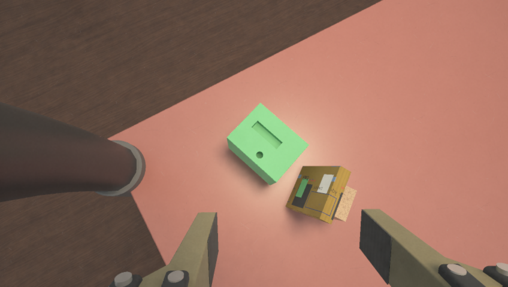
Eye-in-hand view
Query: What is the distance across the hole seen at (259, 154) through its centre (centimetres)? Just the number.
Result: 1.0
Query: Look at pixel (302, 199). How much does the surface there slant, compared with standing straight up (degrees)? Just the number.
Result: 16
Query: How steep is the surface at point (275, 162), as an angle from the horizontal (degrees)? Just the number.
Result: 0
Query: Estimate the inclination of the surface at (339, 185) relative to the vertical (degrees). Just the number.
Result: 74
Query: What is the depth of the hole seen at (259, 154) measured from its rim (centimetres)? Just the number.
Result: 1.6
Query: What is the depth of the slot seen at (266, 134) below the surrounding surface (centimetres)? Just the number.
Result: 0.9
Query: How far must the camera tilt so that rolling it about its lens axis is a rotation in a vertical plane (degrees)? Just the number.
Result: 77
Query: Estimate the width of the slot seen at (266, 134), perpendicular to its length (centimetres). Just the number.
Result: 1.4
